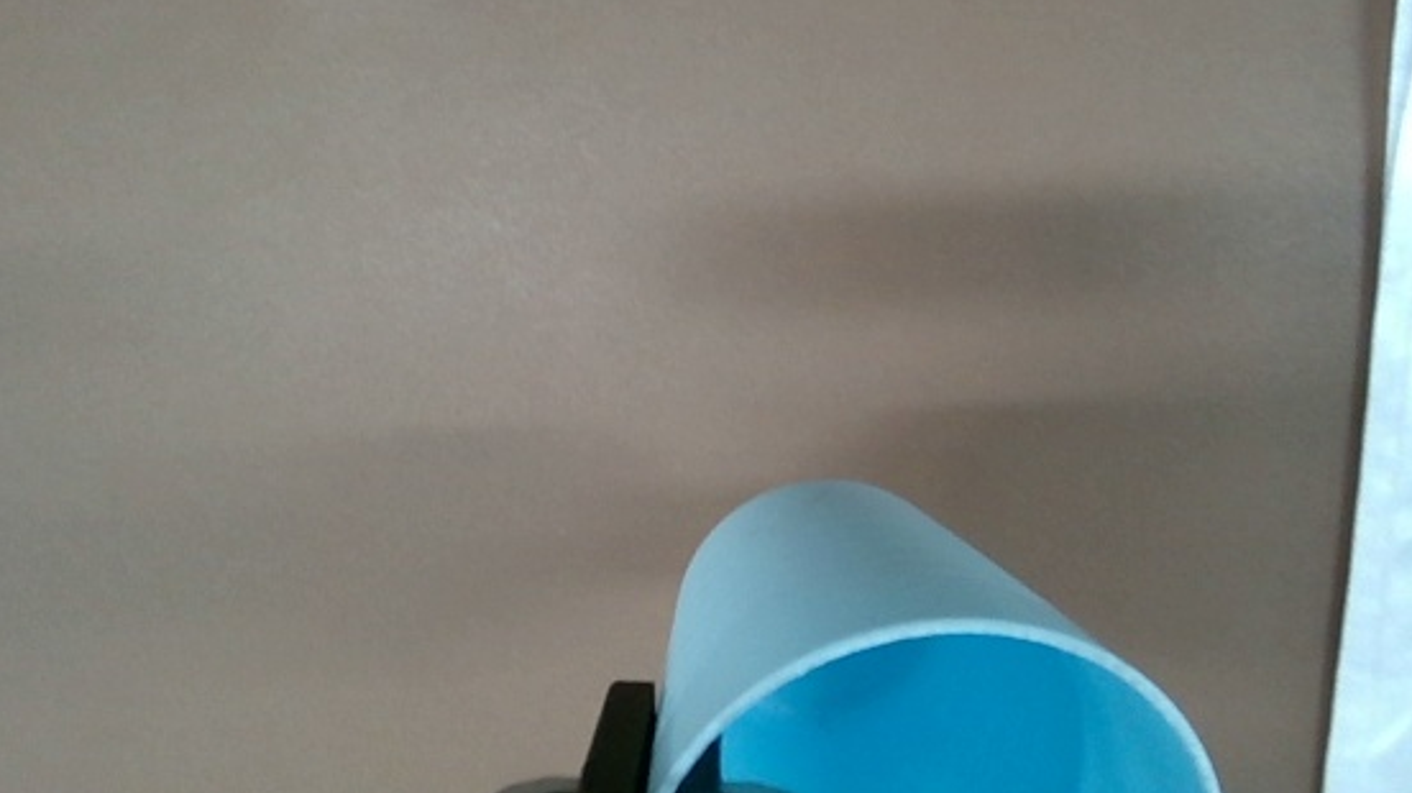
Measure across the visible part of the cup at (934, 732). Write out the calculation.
Actual size ~ 7.0 cm
Opposite edges: (658, 741), (1190, 725)
Size in the image = sqrt((1190 - 658)**2 + (741 - 725)**2) = 532 px
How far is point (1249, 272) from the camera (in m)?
0.286
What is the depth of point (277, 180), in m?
0.299
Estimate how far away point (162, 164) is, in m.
0.300
